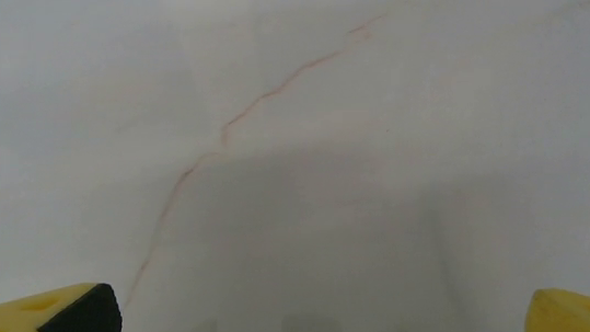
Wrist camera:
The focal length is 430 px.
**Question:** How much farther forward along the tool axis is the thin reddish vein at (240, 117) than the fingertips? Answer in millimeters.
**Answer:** 99 millimeters

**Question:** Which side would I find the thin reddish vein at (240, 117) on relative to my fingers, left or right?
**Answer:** left

